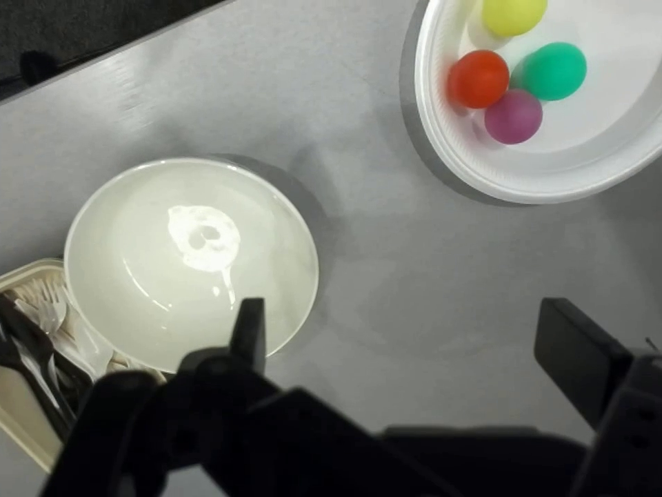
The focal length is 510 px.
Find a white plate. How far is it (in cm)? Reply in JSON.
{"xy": [656, 43], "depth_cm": 37.2}
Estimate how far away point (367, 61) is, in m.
0.372
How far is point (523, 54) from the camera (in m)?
0.373
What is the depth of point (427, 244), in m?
0.443
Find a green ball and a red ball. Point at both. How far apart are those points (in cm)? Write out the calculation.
Green ball: pixel (552, 71), depth: about 34.5 cm
Red ball: pixel (478, 80), depth: about 34.2 cm
Difference in the image plane: about 5.2 cm
Depth difference = 34.5 - 34.2 = 0.3 cm
Straight-line distance = sqrt(difference in the image plane^2 + depth difference^2) = sqrt(5.2^2 + 0.3^2) = 5.2 cm
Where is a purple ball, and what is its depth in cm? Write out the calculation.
Pixel: (512, 119)
Opposite edges: (499, 100), (531, 136)
Size in the image = sqrt((531 - 499)^2 + (136 - 100)^2) = 48 px
Real size: about 3.4 cm
Distance from the camera = focal length * real size / size in the image = 510 * 3.4 / 48 = 36.1 cm
